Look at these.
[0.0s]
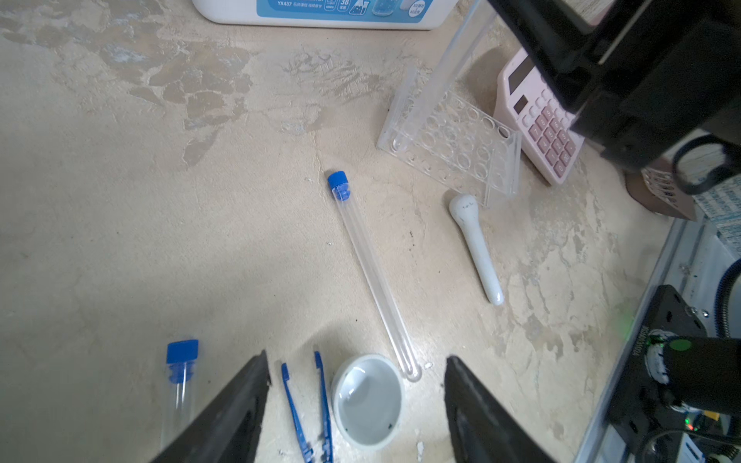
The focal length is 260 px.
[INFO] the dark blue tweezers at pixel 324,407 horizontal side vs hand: Left.
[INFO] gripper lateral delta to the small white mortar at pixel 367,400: Right: 0.009 meters.
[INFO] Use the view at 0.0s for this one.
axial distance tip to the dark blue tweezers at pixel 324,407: 0.041 meters.
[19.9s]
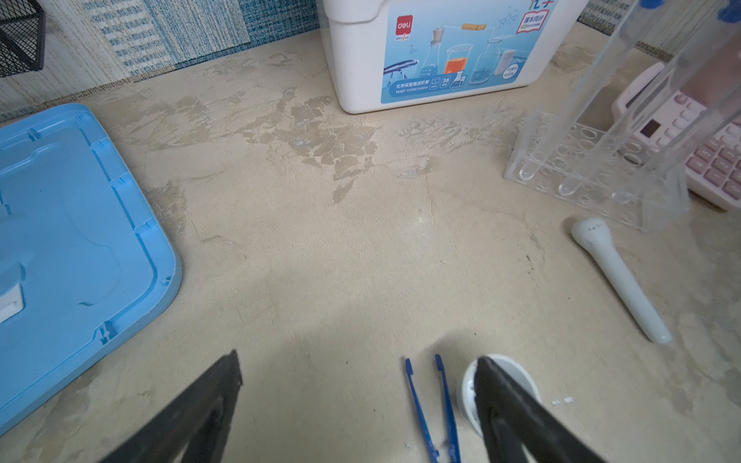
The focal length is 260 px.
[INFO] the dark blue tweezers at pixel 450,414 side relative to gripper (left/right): Right.
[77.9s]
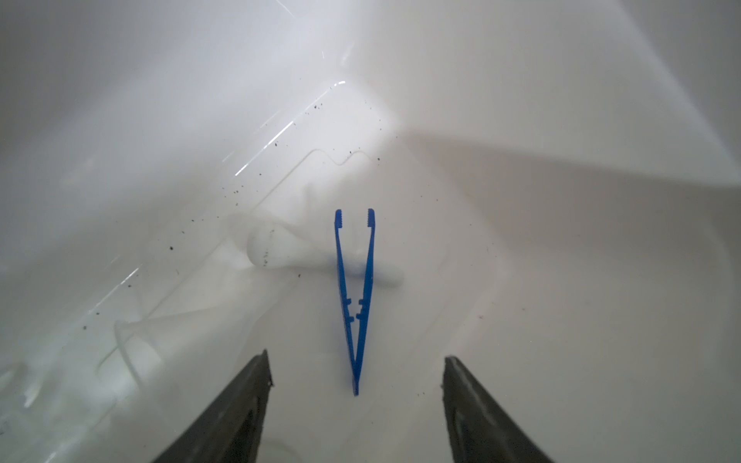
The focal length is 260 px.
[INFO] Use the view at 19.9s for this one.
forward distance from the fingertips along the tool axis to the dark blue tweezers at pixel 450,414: 0.037 meters.
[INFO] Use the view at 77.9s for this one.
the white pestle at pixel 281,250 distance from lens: 0.164 meters.
